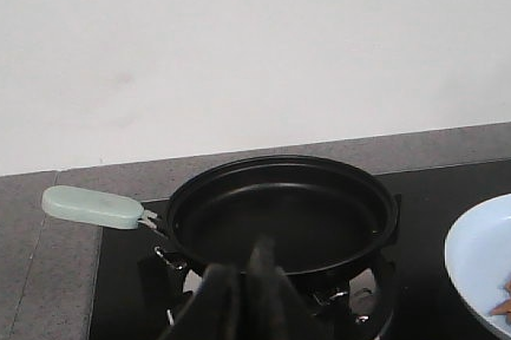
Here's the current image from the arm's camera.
What depth would a depth sensor at the camera report for the black frying pan (centimeters)? A rough figure will do. Format: JSON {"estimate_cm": 45}
Okay, and how long is the pale green handle (centimeters)? A rough figure will do. Format: JSON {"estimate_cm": 6}
